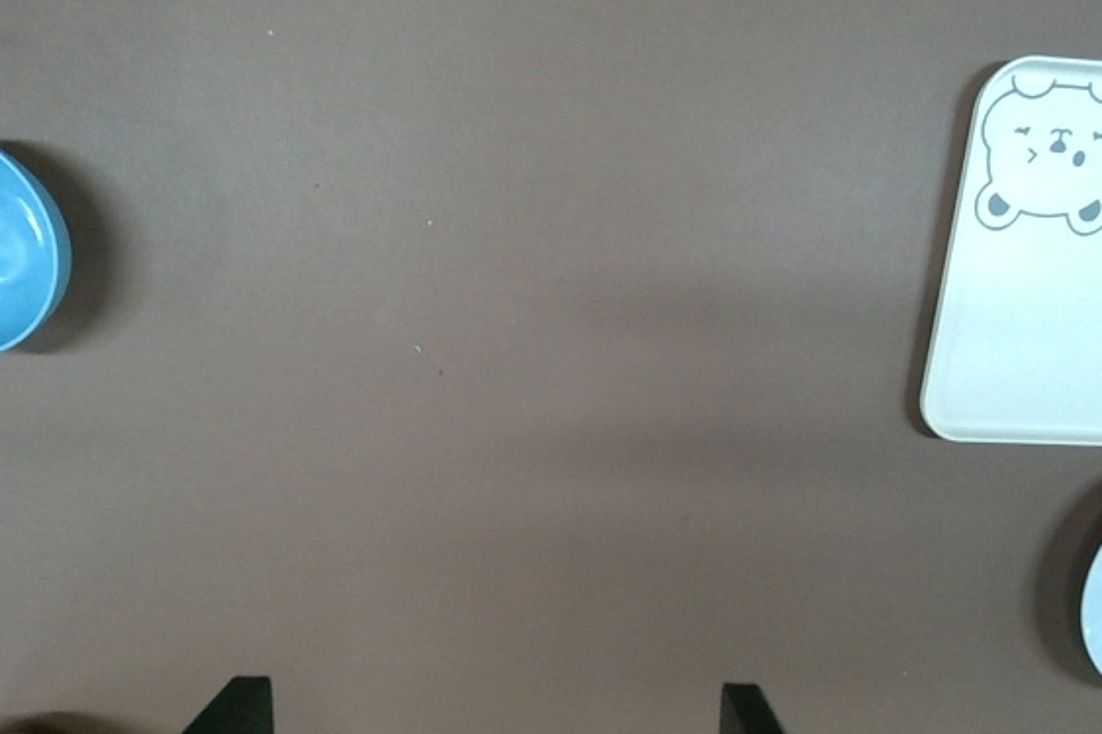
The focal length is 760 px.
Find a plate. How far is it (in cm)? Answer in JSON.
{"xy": [1046, 333], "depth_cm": 56.1}
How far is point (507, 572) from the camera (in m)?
0.580
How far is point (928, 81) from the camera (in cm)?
51.0
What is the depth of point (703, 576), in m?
0.594
